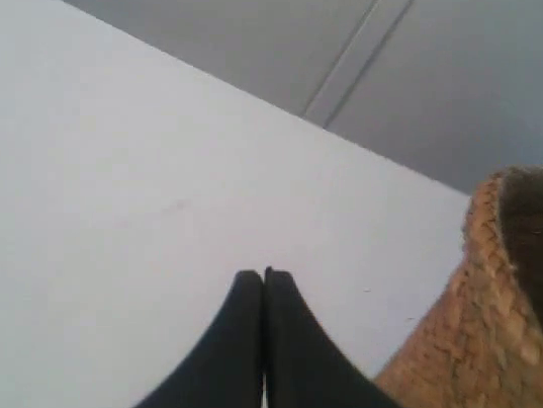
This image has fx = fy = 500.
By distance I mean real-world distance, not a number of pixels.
Pixel 2,329 lies at a distance from pixel 297,62 of about 0.783 m.
The depth at pixel 297,62 is 0.971 m.
The image puts pixel 452,250 at a depth of 0.676 m.
The camera sees pixel 176,281 at a depth of 0.404 m.
For pixel 440,56 versus pixel 253,384, closer to the camera is pixel 253,384.
The z-distance from the camera to pixel 2,329 is 0.309 m.
The camera sees pixel 194,218 at a depth of 0.472 m.
The distance of pixel 253,384 from pixel 452,250 is about 0.649 m.
